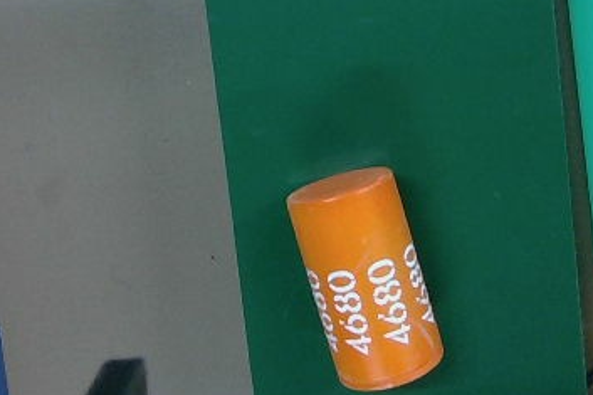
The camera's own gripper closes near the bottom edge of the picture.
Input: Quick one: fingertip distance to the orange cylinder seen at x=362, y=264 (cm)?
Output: Approx. 15.1 cm.
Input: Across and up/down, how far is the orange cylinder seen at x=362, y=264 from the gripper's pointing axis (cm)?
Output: 0.3 cm to the right; 2.4 cm down.
